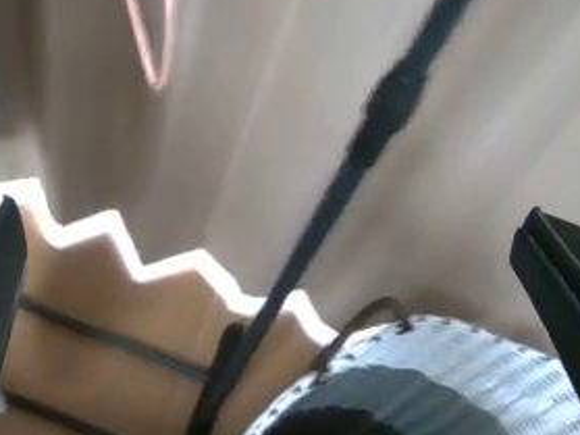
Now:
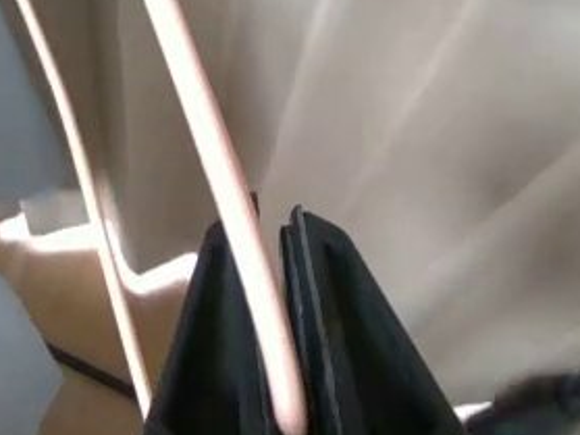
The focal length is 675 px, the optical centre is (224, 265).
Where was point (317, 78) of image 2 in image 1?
out of view
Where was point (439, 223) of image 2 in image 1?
[325, 99]
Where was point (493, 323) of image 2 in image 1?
[380, 204]
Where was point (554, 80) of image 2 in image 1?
out of view
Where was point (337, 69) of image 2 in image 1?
out of view
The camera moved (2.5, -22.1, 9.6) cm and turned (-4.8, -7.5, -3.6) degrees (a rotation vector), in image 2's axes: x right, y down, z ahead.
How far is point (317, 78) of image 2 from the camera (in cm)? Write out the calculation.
Same point in image 1: out of view, so can't triangulate
Depth ~ 59.3 cm
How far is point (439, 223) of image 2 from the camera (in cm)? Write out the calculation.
Same point in image 1: (325, 99)
Lens distortion: small
Corrected for the turn = (325, 99) rotated by (4.8, 7.5, 3.6) degrees = (434, 41)
Disparity in y = 41 - 223 = -182 px
Pixels from centre = 41 - 265 = -224 px
Depth = (focal length * move down - pixels from centre * move ahead) / disparity = (675 * (-22.1) - (-224) * 9.6) / (-182) = (-14917.5 - (-2150.4)) / (-182) = -12767.1 / (-182) = 70.1 cm
